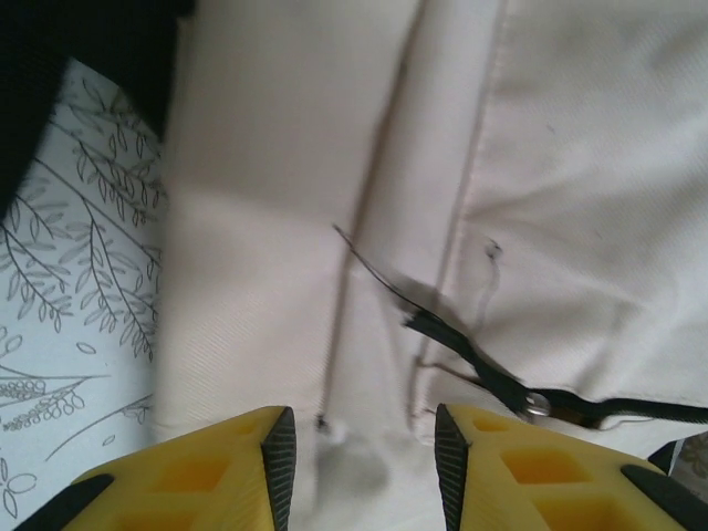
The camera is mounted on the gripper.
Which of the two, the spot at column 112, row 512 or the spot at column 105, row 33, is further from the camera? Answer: The spot at column 105, row 33 is the more distant one.
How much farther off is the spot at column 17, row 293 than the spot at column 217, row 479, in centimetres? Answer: 4.5 cm more distance.
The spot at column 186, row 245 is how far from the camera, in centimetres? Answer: 12.1 cm.
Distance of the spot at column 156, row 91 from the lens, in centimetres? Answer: About 12.2 cm from the camera.
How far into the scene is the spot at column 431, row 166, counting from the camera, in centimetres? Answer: Roughly 13.7 cm.
